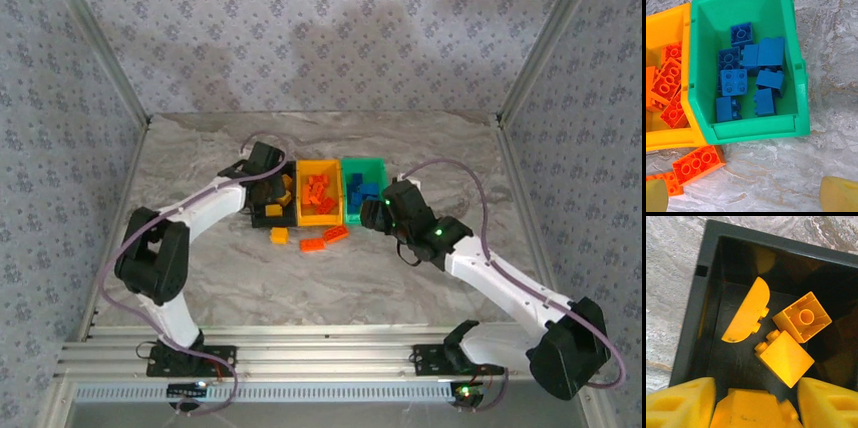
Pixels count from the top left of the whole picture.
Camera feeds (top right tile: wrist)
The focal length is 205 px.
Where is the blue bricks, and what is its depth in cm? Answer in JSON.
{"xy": [735, 81], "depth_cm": 25.1}
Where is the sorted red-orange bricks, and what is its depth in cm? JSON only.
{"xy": [667, 87], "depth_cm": 29.1}
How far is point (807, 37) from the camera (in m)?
0.284
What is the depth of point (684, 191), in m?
0.276
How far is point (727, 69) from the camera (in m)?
0.283
